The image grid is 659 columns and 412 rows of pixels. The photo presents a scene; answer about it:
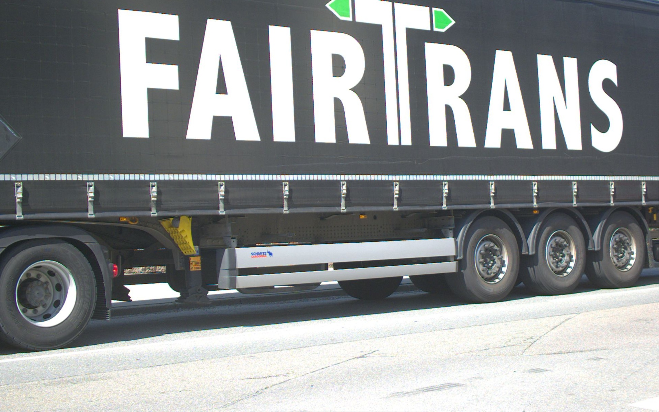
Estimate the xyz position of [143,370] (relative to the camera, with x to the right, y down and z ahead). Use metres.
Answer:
(-1.45, 1.32, 9.25)

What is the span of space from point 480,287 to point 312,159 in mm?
2770

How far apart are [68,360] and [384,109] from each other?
483cm

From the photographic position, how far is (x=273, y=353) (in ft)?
33.1

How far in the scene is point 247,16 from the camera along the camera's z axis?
39.5ft

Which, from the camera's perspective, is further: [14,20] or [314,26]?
[314,26]

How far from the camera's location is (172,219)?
37.3 ft

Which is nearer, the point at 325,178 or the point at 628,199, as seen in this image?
the point at 325,178

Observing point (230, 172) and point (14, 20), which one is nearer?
point (14, 20)

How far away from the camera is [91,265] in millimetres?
10631

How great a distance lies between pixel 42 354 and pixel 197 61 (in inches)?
124

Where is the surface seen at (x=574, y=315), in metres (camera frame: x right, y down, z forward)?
(2.67, 1.22, 12.72)

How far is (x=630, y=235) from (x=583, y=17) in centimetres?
301

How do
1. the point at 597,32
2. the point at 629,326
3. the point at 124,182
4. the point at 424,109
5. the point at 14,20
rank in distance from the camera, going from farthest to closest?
the point at 597,32 > the point at 424,109 > the point at 629,326 > the point at 124,182 > the point at 14,20

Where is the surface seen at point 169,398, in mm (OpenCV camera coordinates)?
(-1091, 1347, 8129)

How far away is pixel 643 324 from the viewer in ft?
38.5

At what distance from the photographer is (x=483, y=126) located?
1394 centimetres

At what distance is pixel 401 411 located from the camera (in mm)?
7629

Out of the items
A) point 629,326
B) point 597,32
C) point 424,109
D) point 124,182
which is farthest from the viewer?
point 597,32

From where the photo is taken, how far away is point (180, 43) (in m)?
11.3

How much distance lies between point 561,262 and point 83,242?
21.5 feet

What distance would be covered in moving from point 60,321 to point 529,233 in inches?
251

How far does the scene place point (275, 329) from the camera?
472 inches
